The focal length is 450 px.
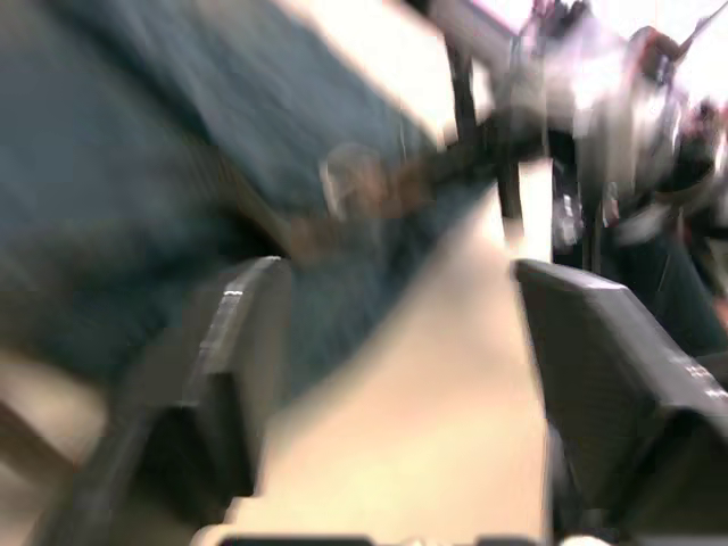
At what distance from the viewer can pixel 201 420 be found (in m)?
0.06

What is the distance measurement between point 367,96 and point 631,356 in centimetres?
41.9

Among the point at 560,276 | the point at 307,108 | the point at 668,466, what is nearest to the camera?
the point at 668,466

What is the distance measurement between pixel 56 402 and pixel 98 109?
171mm

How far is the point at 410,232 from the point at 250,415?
0.26m

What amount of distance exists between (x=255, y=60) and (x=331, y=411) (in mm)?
285

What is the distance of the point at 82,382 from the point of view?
16.8cm

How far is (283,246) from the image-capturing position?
0.24m

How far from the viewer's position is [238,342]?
63mm

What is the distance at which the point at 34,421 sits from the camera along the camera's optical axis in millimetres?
156

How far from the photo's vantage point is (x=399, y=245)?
0.30 m

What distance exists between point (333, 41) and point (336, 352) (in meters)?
0.38

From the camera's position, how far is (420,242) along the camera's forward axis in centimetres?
32.1

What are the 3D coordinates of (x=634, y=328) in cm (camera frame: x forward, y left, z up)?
(6.5, -4.0, -0.8)

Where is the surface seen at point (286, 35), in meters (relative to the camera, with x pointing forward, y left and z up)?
(0.424, 0.072, 0.224)

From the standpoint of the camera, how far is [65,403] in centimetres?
16.3

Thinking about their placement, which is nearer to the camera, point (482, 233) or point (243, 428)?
point (243, 428)

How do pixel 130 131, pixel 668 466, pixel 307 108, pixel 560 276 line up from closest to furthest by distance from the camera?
1. pixel 668 466
2. pixel 560 276
3. pixel 130 131
4. pixel 307 108

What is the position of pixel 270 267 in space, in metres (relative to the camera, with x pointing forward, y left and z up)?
(0.082, 0.017, 0.001)

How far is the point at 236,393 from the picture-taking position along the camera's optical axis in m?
0.06

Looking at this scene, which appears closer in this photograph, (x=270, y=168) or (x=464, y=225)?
(x=270, y=168)

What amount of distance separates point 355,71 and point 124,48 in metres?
0.24

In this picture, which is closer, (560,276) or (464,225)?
(560,276)
